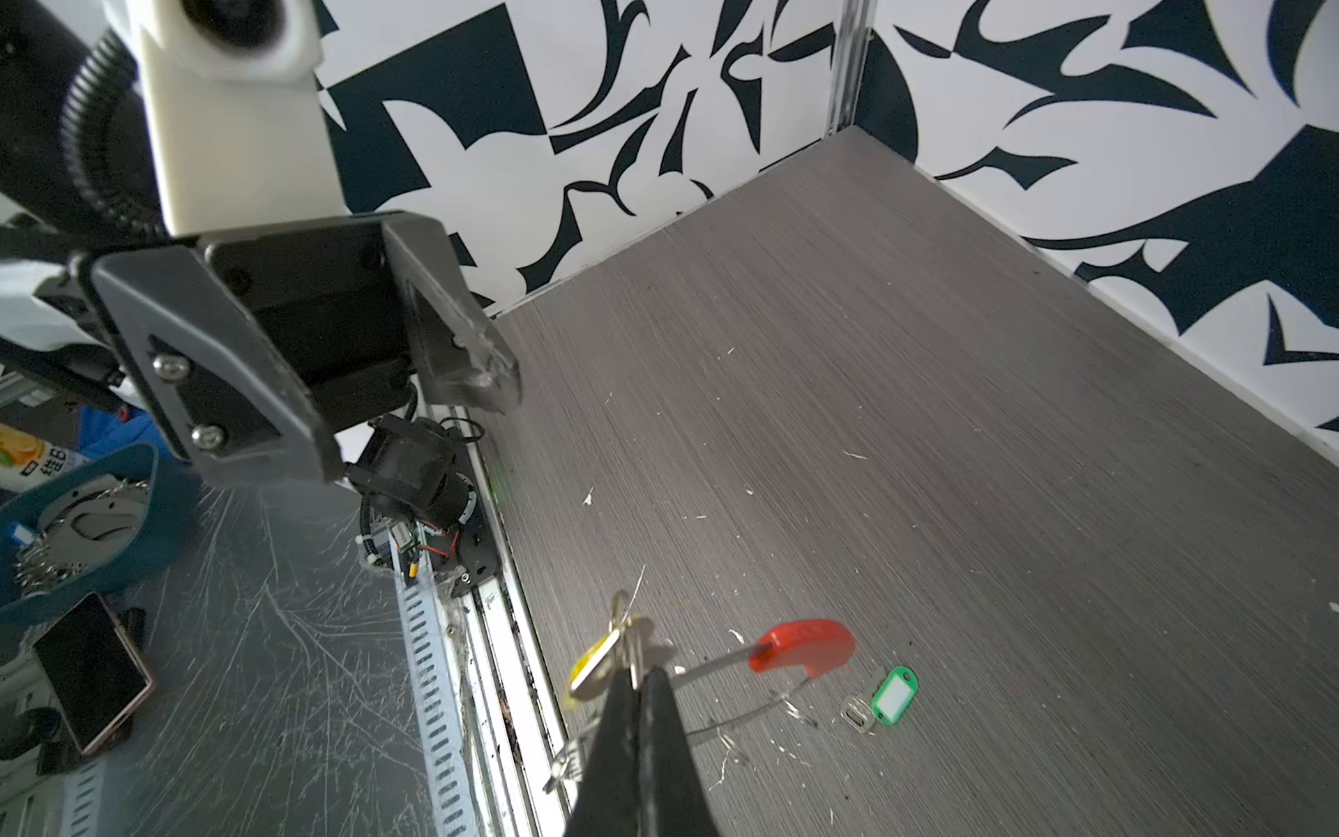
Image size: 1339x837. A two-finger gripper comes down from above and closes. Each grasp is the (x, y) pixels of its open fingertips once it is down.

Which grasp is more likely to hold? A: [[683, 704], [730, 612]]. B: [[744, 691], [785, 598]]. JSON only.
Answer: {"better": "B", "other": "misses"}

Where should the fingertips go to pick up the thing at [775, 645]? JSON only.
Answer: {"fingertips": [[794, 600], [809, 687]]}

